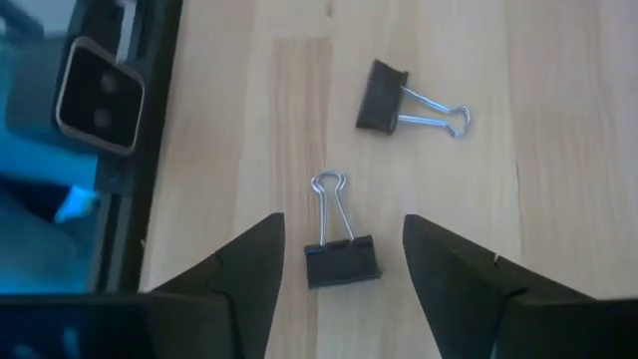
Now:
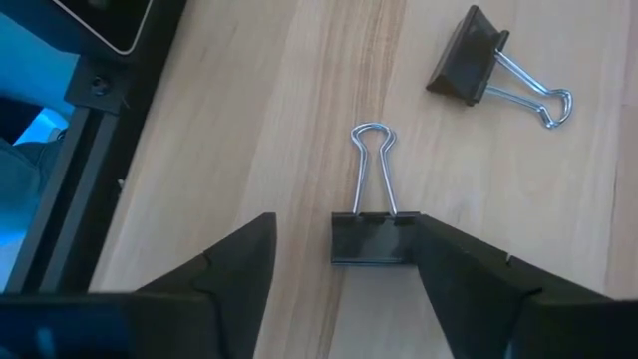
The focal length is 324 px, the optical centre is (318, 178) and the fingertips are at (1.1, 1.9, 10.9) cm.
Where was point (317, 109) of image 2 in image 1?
[279, 163]
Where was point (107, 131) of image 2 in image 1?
[126, 208]
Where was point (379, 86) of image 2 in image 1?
[321, 134]
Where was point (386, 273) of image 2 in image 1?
[351, 290]
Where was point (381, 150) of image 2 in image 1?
[336, 191]
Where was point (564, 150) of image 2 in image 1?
[472, 154]
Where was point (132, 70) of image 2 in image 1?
[136, 159]
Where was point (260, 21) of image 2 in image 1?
[224, 100]
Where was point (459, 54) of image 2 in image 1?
[373, 96]
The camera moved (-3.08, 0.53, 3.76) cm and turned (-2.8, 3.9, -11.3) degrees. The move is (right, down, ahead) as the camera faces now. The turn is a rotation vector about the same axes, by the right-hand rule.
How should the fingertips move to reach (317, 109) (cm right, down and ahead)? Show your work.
Same point in image 1: (279, 163)
Lens distortion: small
Corrected for the turn = (279, 163) rotated by (2.8, -3.9, 11.3) degrees = (262, 137)
Shift in x = 262 - 317 = -55 px
Pixels from centre = 262 - 318 = -56 px
Depth = (focal length · move right - pixels from centre · move ahead) / shift = (324 · (-3.08) - (-56) · 3.76) / (-55) = (-997.92 - (-210.56)) / (-55) = -787.36 / (-55) = 14.3 cm
Right of the camera = (x - centre x) · depth / focal length = (317 - 318) · 14.3 / 324 = 0.0 cm
Down from the camera = (y - centre y) · depth / focal length = (109 - 178) · 14.3 / 324 = -3.0 cm
Offset = (right, down, depth) - fingertips = (0.0, -3.0, 14.3) - (1.1, 1.9, 10.9) = (-1.1, -4.9, 3.4) cm
Is that point where the fingertips would close? no
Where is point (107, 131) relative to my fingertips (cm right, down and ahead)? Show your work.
Same point in image 1: (126, 208)
Lens distortion: small
Corrected for the turn = (126, 208) rotated by (2.8, -3.9, 11.3) degrees = (94, 151)
Shift in y = 151 - 131 = 20 px
Pixels from centre = 151 - 178 = -27 px
Depth = (focal length · move down - pixels from centre · move ahead) / shift = (324 · 0.53 - (-27) · 3.76) / 20 = (171.72 - (-101.52)) / 20 = 273.24 / 20 = 13.7 cm
Right of the camera ≈ -9.1 cm
Down from the camera ≈ -2.0 cm
Offset = (right, down, depth) - fingertips = (-9.1, -2.0, 13.7) - (1.1, 1.9, 10.9) = (-10.2, -3.9, 2.8) cm
Is that point where the fingertips would close? no
